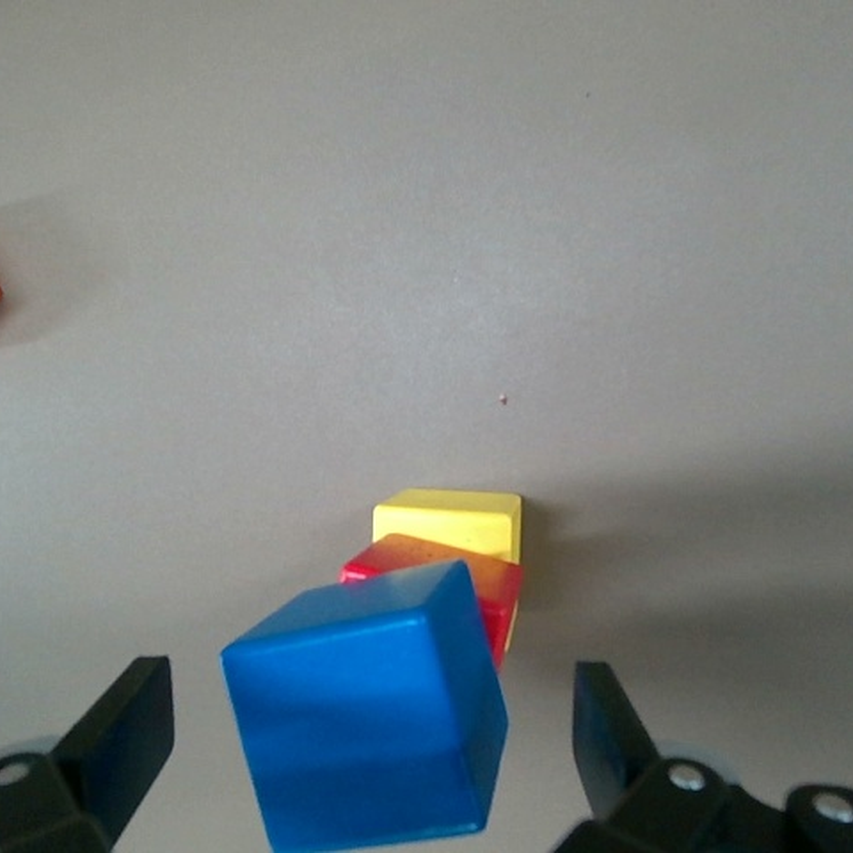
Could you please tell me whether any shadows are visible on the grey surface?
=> Yes, there are shadows.
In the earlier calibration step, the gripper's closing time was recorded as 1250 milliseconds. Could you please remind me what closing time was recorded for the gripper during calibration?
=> The recorded closing time was 1250 milliseconds.
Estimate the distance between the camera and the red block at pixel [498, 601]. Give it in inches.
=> 8.0 inches
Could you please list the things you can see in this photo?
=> Coloured blocks, black gripper fingers, grey surface
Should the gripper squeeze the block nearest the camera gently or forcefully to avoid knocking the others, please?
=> Gently
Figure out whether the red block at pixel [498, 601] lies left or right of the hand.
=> right
